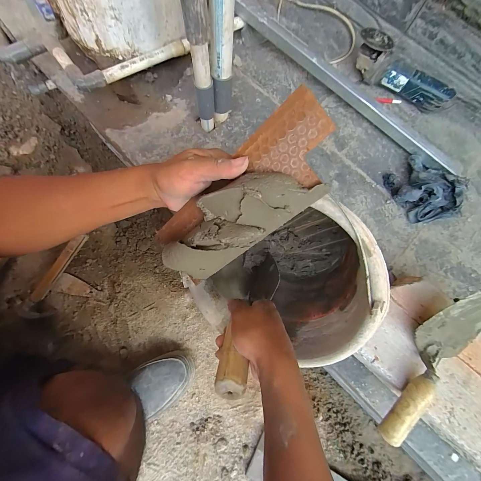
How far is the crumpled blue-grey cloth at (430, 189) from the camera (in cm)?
57.3
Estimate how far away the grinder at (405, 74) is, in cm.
63.3
